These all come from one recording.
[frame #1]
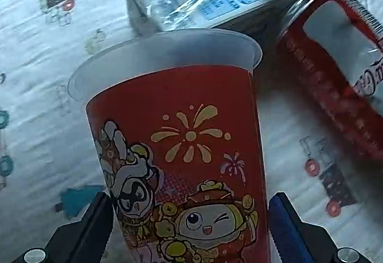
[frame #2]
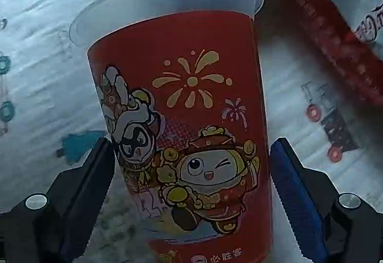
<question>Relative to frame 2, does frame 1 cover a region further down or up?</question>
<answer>up</answer>
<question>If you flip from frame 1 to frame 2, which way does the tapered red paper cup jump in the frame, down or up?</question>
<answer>up</answer>
